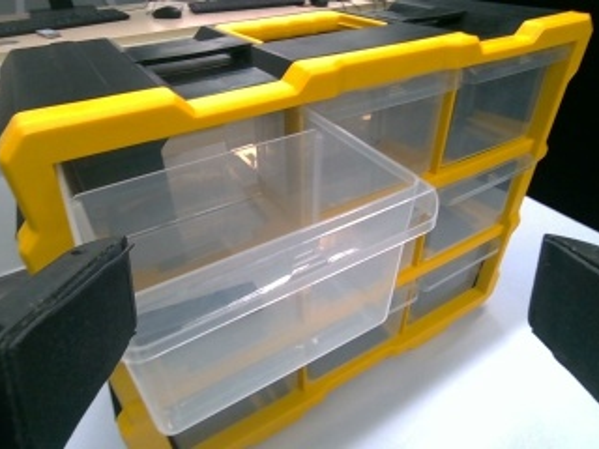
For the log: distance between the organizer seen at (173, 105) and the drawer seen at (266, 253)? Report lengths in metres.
Roughly 0.089 m in a straight line.
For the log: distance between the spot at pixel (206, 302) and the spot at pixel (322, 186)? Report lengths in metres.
Roughly 0.113 m in a straight line.
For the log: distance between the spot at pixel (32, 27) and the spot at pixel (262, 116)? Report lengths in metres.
Roughly 1.356 m in a straight line.
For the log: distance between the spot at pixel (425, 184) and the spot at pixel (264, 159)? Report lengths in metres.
Roughly 0.077 m in a straight line.
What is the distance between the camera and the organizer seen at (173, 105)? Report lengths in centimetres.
The depth is 16.9 cm.
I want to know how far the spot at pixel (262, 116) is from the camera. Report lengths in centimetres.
Approximately 20.6 cm.
